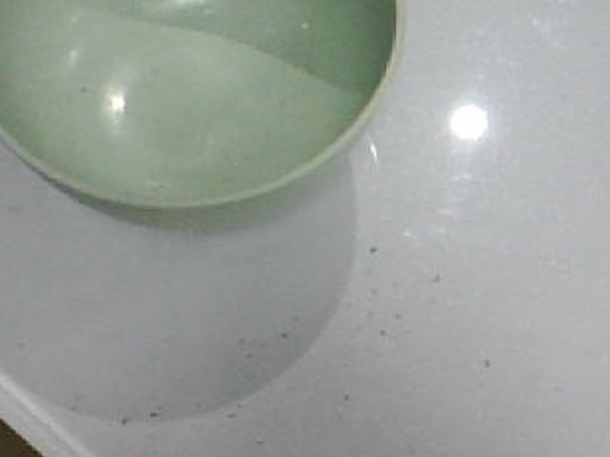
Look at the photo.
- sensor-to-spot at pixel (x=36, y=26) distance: 12.7 in
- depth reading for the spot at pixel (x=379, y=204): 13.4 in
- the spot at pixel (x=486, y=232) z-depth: 13.3 in
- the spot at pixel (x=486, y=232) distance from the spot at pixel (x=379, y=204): 1.5 in
